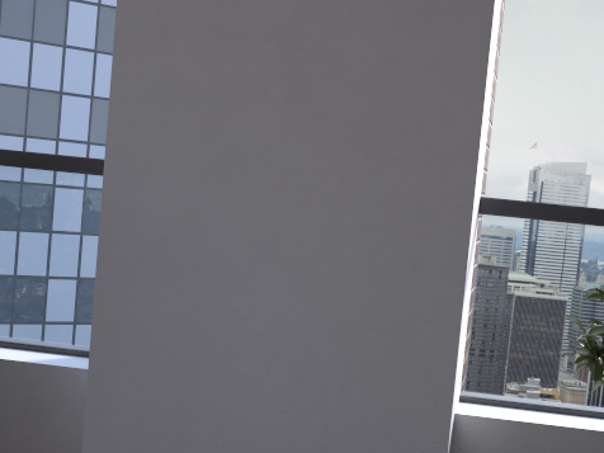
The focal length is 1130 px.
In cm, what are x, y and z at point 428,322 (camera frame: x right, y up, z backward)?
(33, -25, -293)

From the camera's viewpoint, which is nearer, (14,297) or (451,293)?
(451,293)

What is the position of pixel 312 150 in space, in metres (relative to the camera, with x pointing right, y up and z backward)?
(0.03, 0.20, -2.98)

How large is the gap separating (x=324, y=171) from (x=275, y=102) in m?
0.22

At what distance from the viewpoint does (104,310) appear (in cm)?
311

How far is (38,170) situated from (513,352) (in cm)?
153

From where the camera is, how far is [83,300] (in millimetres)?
3488

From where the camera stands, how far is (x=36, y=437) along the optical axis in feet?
10.9

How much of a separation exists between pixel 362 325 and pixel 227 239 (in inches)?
16.8

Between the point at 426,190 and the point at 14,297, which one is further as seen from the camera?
the point at 14,297

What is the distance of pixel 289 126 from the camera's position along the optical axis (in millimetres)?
2994

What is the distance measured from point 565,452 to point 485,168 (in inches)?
35.1

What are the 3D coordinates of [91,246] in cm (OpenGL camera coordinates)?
(-63, -6, -348)

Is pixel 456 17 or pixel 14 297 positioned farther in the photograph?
pixel 14 297

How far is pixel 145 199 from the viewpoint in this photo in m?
3.08

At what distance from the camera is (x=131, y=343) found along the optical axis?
10.2 ft

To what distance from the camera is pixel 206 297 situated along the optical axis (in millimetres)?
3049

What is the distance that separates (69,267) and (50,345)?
250mm

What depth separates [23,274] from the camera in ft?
11.6

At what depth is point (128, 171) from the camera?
3.09m

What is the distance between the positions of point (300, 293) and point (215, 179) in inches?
14.9
